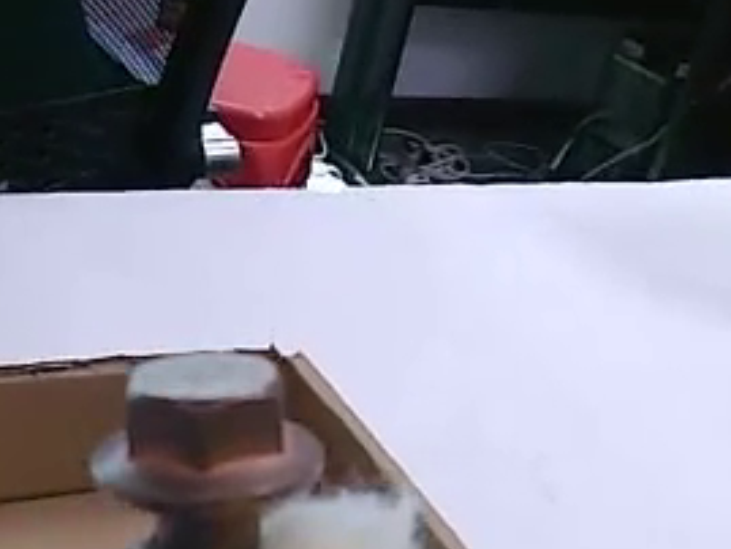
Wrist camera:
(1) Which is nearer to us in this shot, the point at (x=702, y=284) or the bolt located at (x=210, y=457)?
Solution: the bolt located at (x=210, y=457)
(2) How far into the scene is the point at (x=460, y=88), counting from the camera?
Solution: 2625mm
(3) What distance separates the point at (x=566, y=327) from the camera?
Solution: 536mm
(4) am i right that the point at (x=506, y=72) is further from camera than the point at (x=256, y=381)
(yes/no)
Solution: yes
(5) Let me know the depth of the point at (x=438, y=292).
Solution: 540mm
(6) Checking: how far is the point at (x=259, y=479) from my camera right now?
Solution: 117mm
